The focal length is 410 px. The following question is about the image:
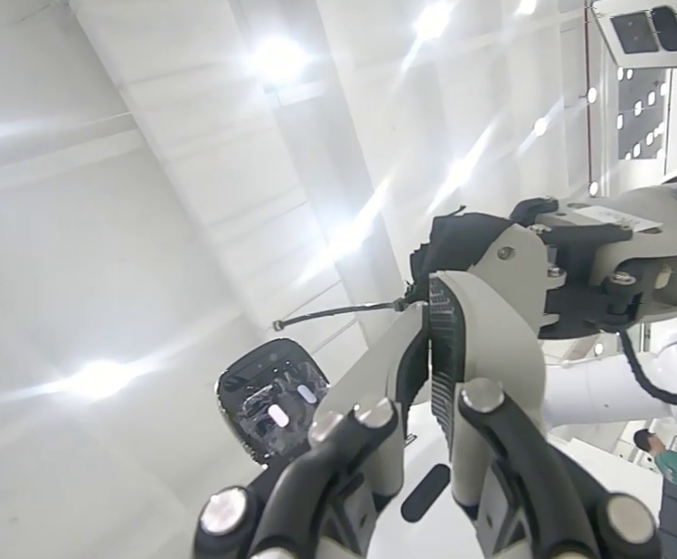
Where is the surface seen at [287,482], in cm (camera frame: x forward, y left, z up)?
(8.0, 0.9, -3.9)

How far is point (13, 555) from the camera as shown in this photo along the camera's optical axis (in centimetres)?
271.3

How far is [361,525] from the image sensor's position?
8.8 centimetres

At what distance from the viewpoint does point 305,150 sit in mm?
3312

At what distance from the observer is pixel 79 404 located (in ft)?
8.927

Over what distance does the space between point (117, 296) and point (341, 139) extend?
1.895 meters

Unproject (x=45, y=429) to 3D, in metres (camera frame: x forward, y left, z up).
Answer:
(2.654, 1.580, -0.857)

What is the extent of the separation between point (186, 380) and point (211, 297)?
608 millimetres

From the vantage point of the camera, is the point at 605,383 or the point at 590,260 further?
the point at 605,383

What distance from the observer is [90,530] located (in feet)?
9.621

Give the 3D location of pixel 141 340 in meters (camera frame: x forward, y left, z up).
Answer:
(2.867, 1.186, -0.401)

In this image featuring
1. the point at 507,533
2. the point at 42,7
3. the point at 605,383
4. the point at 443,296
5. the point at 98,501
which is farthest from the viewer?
the point at 98,501

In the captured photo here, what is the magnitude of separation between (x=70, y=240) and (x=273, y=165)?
1220 millimetres

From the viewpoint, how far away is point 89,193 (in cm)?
265.8

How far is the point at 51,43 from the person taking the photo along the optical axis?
250.4 centimetres

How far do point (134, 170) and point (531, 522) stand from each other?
9.880 ft

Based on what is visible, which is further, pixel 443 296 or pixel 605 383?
pixel 605 383

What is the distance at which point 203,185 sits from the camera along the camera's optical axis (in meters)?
2.723

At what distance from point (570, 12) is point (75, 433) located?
6729mm

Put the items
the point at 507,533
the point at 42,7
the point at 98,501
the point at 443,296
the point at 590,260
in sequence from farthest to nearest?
the point at 98,501
the point at 42,7
the point at 590,260
the point at 443,296
the point at 507,533

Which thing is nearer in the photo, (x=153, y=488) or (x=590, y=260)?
(x=590, y=260)

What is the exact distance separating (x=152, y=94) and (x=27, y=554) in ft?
8.975

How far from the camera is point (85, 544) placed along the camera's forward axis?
9.577ft
